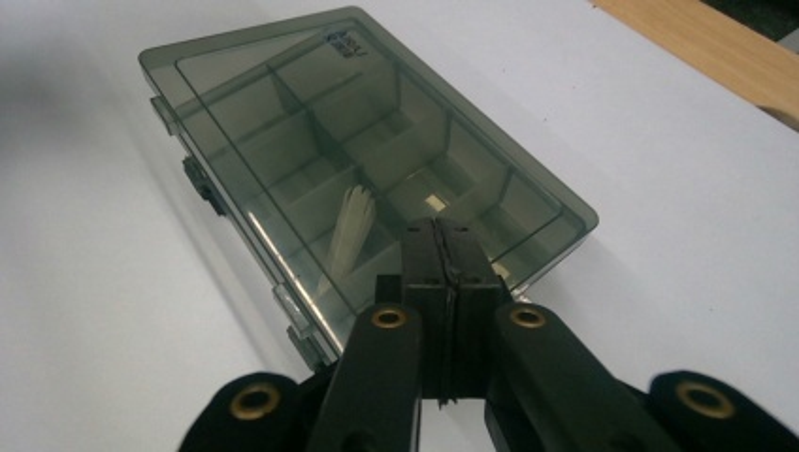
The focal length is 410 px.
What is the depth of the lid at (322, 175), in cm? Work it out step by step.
Physical span ≈ 13.4 cm
Opposite edges: (240, 228), (455, 92)
Apparent span = √((455 − 240)² + (228 − 92)²) = 254 px
Depth = focal length × physical span / apparent span = 410 × 13.4 / 254 = 21.6 cm
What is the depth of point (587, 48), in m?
0.300
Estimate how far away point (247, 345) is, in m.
0.212
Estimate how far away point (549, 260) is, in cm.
17.9
